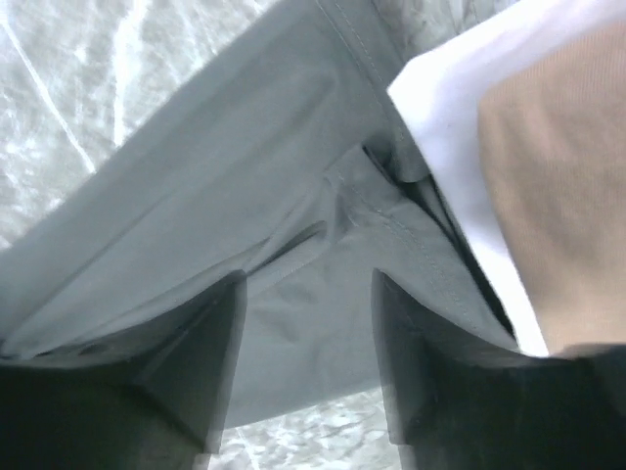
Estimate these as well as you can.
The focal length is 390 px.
Find the depth of pixel (479, 189).
[1] 15 centimeters
[2] 28 centimeters
[3] 53 centimeters
[4] 8 centimeters

[1]

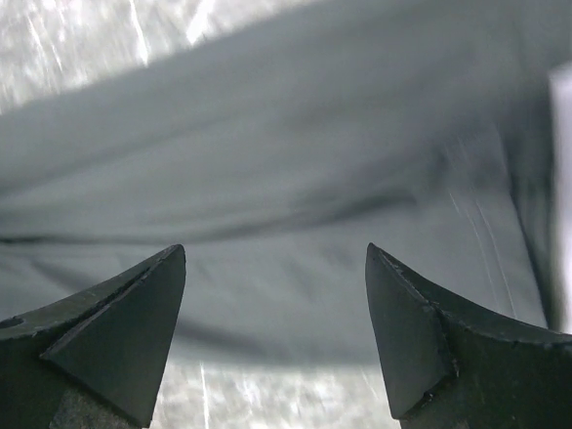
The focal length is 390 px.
Find the depth of pixel (543, 153).
[1] 25 centimeters
[2] 12 centimeters
[3] 17 centimeters

[3]

